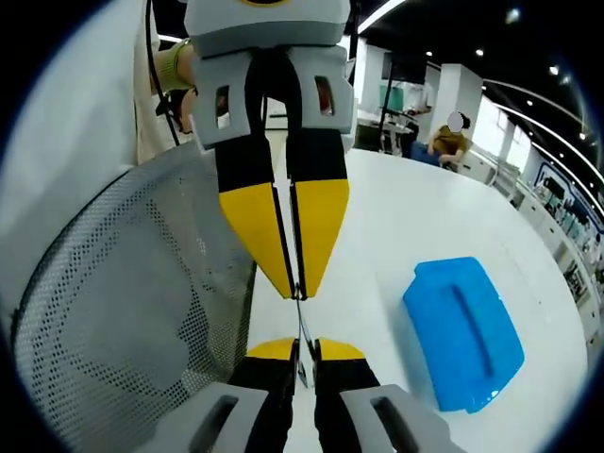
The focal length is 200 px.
how far away is point (457,150) from the camera in this shot
Measure in meters.
=> 1.426 m
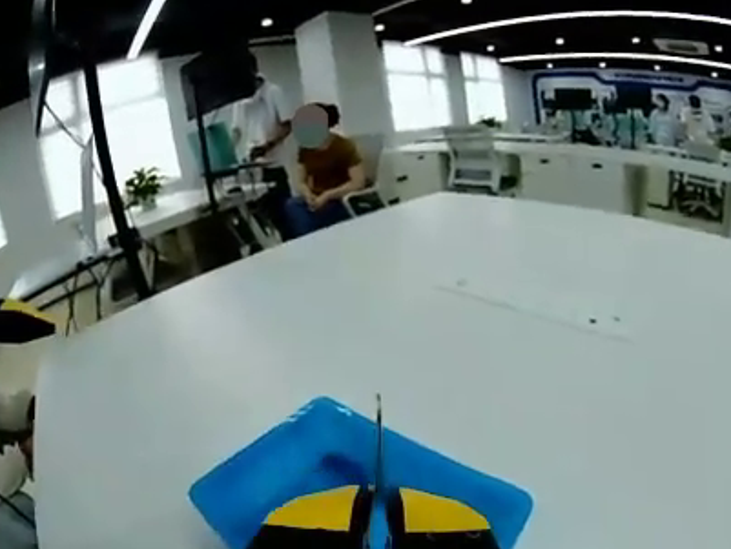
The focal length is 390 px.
how far away is the container at (263,482) from the camera in this shot
Measure in meters.
=> 0.228 m
